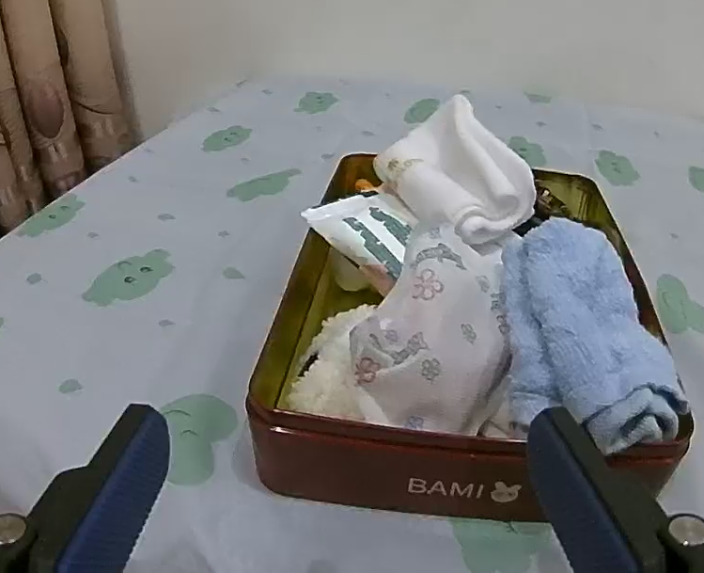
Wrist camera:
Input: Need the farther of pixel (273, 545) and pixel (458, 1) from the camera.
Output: pixel (458, 1)
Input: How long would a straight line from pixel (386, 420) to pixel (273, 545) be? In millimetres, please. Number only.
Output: 68
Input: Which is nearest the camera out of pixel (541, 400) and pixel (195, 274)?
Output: pixel (541, 400)
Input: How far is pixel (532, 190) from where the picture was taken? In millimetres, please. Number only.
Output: 279
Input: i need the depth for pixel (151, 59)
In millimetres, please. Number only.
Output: 786
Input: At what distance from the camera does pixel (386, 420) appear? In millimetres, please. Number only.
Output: 211
